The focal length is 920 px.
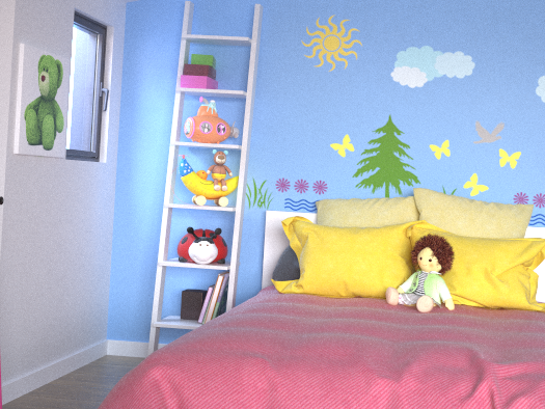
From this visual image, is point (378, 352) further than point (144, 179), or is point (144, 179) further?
point (144, 179)

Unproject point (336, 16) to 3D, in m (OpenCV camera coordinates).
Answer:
(0.33, -0.97, 4.69)

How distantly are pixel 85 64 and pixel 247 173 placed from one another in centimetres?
96

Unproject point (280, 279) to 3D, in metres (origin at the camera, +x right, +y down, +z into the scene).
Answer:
(0.04, 0.35, 4.36)

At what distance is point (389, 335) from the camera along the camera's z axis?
3119 mm

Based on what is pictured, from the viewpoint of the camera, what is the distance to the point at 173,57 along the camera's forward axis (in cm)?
485

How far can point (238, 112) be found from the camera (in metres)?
4.80

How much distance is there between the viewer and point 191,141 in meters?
4.85

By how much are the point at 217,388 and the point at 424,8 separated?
265 centimetres

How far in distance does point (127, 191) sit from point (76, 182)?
519 millimetres

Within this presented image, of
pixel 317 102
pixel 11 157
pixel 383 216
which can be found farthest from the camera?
pixel 317 102

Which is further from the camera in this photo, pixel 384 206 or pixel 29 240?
pixel 384 206

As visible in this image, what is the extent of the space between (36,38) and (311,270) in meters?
1.51

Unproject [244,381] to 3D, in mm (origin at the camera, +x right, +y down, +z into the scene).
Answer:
(-78, 505, 2656)

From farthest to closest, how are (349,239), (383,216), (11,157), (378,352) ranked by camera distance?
(383,216), (349,239), (11,157), (378,352)

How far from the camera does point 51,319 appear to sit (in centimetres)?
425

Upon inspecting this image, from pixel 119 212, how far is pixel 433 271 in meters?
1.86

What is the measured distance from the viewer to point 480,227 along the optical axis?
4217mm

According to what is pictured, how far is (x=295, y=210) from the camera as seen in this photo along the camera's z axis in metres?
4.75

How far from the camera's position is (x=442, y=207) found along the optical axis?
430cm

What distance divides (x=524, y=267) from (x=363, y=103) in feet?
4.03

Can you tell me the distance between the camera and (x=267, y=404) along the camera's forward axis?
262 centimetres

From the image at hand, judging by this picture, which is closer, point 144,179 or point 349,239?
point 349,239
